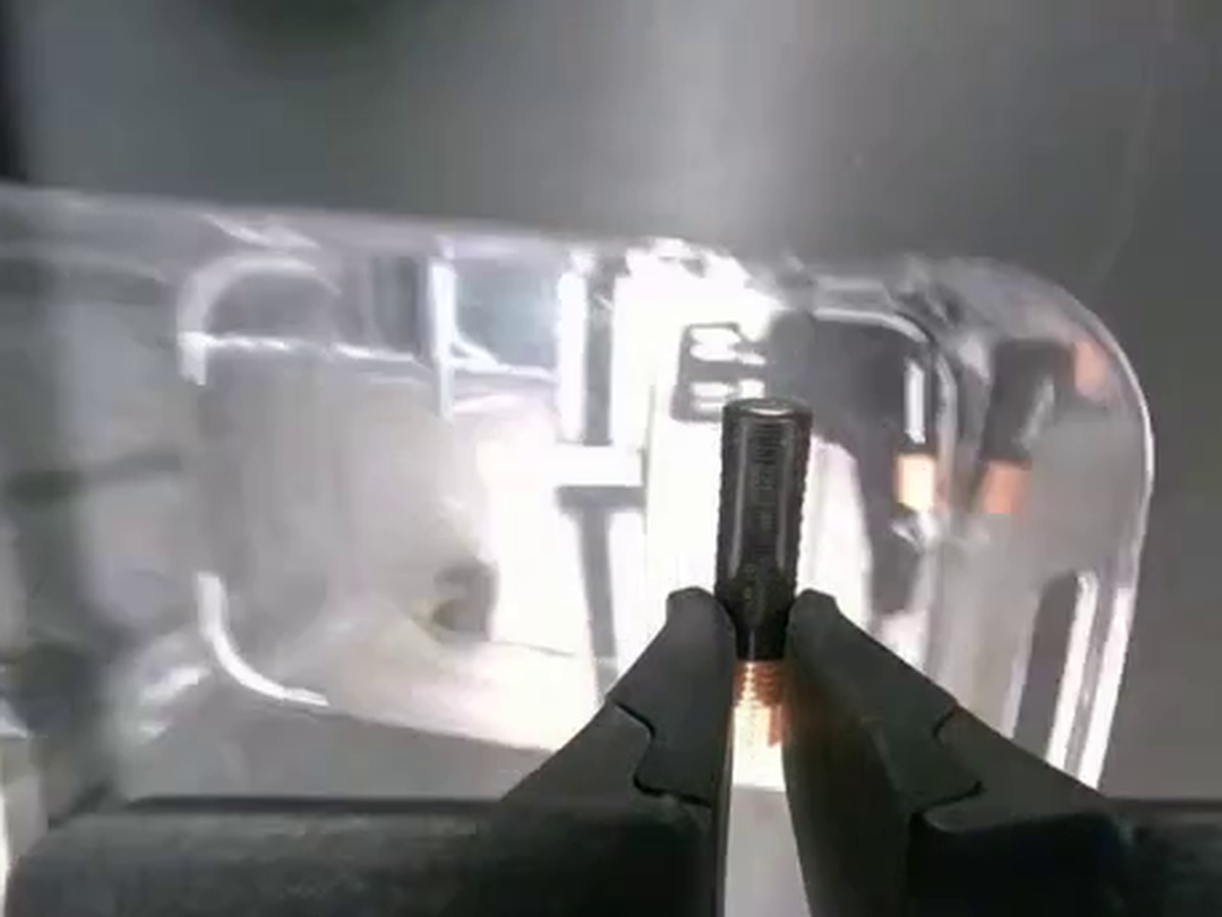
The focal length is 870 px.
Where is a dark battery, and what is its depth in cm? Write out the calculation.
Pixel: (758, 495)
Endpoints: (752, 662), (769, 400)
Size in pixels = sqrt((769 - 752)^2 + (662 - 400)^2) = 263 px
Physical size ≈ 3.1 cm
Depth = focal length * physical size / size in pixels = 870 * 3.1 / 263 = 10.3 cm
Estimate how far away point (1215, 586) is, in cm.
24.0
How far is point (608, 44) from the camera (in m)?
0.23
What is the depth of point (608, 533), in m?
0.26
